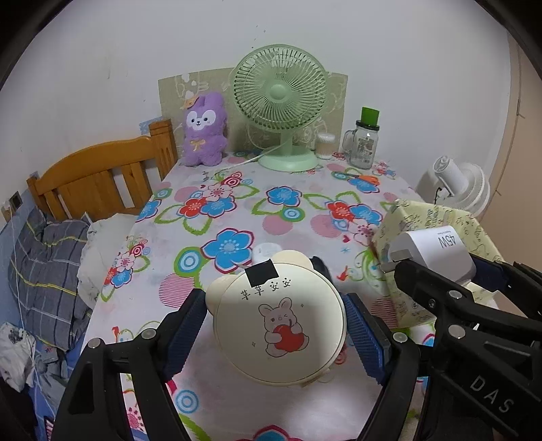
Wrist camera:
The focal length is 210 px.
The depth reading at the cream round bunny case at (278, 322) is four inches.
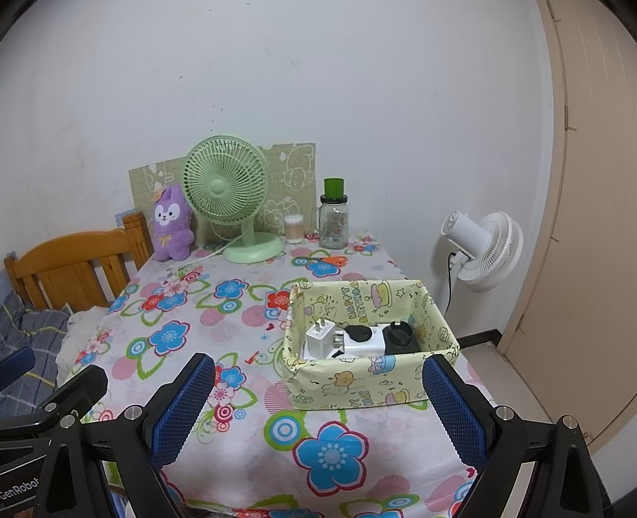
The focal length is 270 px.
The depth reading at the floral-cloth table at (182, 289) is twenty-two inches.
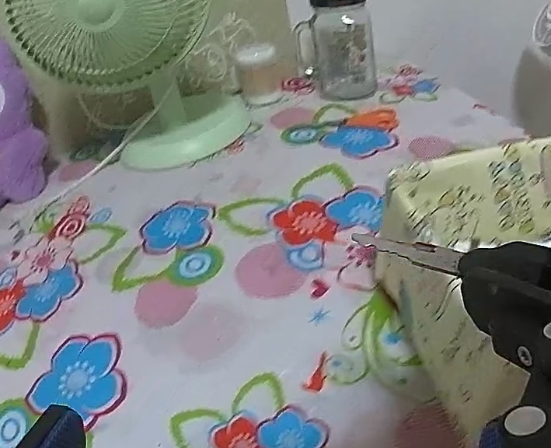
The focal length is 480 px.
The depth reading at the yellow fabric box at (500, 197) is twelve inches.
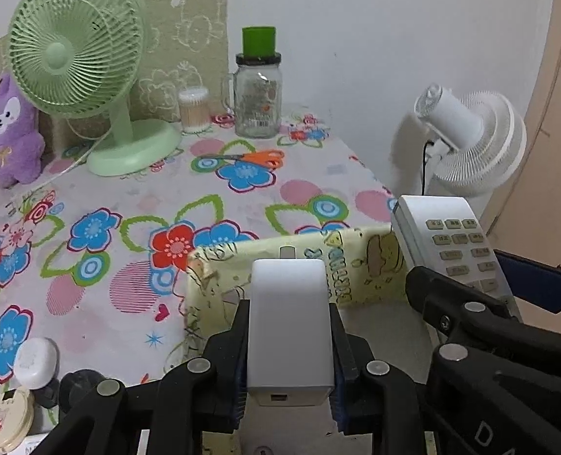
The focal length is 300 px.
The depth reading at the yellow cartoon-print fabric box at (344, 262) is eight inches.
